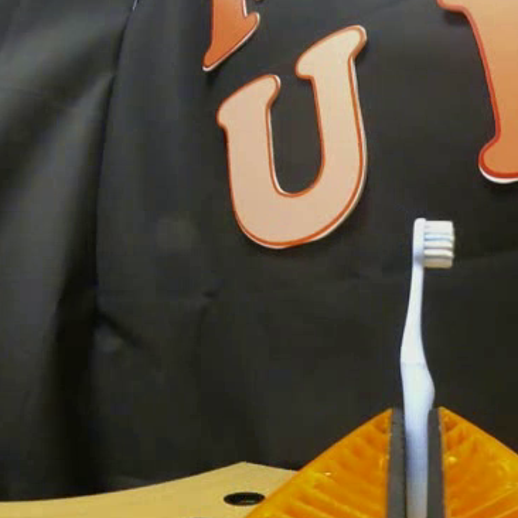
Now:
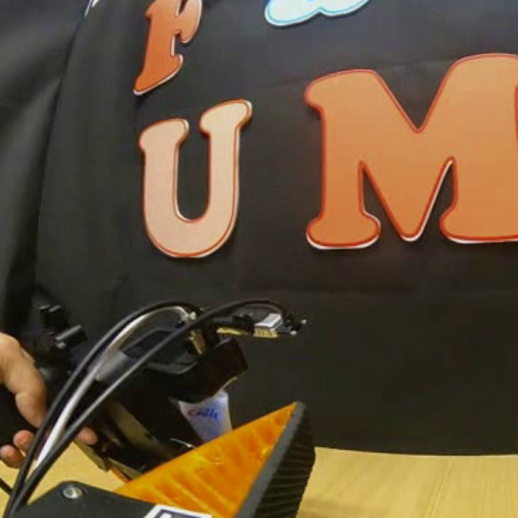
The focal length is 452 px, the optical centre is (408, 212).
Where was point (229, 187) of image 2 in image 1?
[351, 134]
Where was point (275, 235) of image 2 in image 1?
[427, 183]
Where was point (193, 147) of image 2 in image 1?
[290, 102]
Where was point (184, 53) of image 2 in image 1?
[260, 9]
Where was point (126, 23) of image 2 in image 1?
[182, 9]
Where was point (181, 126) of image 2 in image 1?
[271, 82]
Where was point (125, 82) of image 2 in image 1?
[190, 63]
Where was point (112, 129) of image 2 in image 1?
[180, 115]
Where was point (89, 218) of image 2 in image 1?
[162, 216]
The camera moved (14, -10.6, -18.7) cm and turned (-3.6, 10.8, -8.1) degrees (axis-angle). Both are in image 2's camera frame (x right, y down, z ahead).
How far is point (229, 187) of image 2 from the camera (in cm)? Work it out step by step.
In image 1: (351, 134)
Lens distortion: too large to triangulate
Depth by eye ≈ 68.5 cm
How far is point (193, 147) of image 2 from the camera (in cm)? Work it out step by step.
In image 1: (290, 102)
Lens distortion: too large to triangulate
Depth by eye ≈ 72.9 cm
